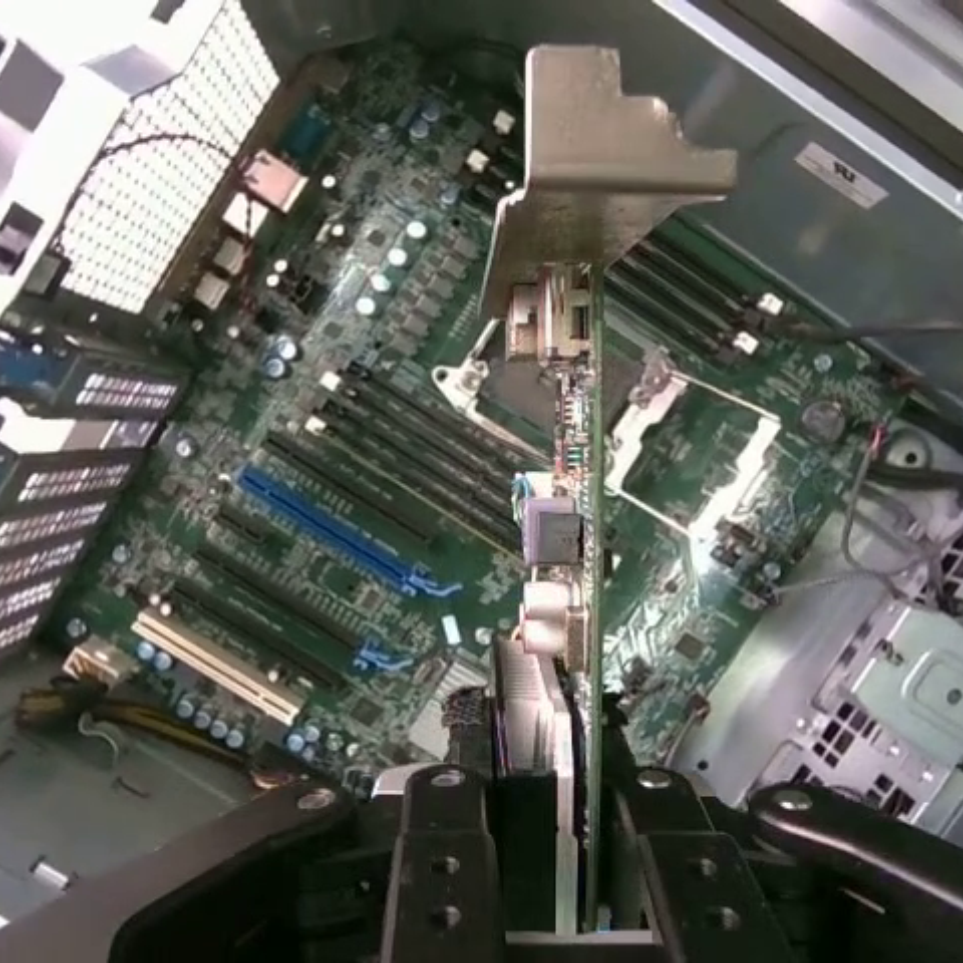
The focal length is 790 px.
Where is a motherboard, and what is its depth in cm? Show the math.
Pixel: (311, 570)
Endpoints: (186, 303), (736, 649)
Apparent size = sqrt((736 - 186)^2 + (649 - 303)^2) = 650 px
Physical size: about 30.3 cm
Distance from the camera = focal length * physical size / apparent size = 790 * 30.3 / 650 = 36.8 cm
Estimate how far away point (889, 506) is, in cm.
39.3
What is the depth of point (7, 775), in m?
0.287
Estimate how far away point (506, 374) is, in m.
0.365
